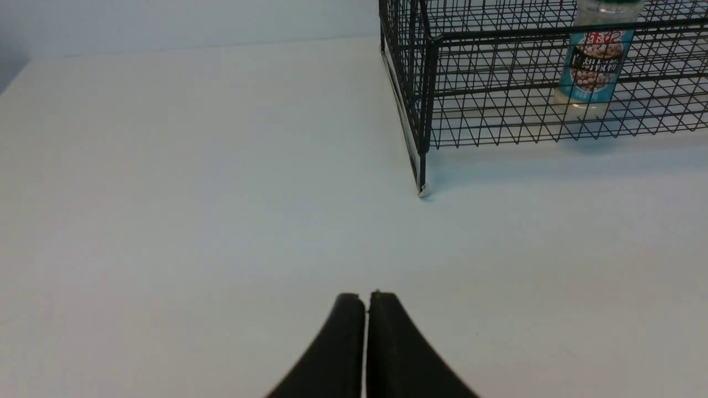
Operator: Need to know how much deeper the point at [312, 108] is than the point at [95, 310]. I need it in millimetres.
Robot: Approximately 170 mm.
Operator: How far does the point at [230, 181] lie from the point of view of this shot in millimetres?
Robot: Approximately 378 mm.
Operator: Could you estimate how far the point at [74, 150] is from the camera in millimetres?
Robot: Approximately 410 mm.
